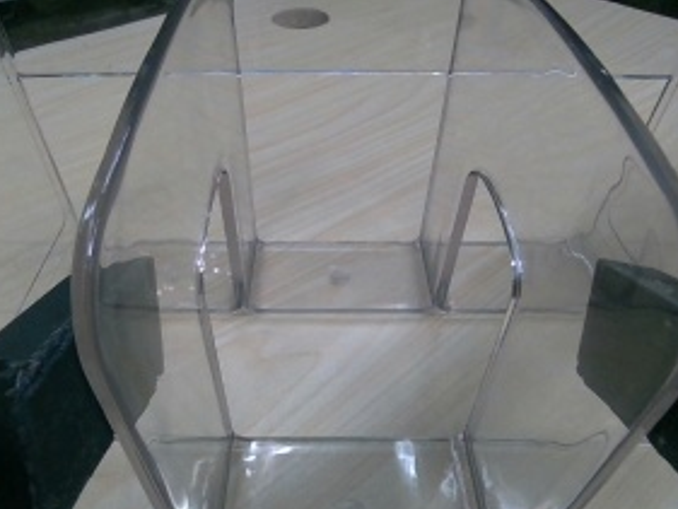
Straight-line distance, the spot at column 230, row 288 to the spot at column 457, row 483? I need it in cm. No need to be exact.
11 cm
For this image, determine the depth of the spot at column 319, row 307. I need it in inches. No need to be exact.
9 in
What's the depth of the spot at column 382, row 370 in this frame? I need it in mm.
201 mm
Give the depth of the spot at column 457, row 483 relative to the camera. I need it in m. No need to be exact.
0.17 m
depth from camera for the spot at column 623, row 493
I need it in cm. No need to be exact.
17 cm
